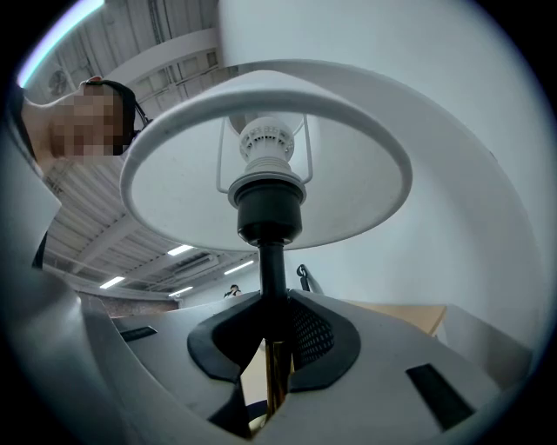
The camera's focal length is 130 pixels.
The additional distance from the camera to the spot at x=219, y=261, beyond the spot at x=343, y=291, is 387.1 cm.
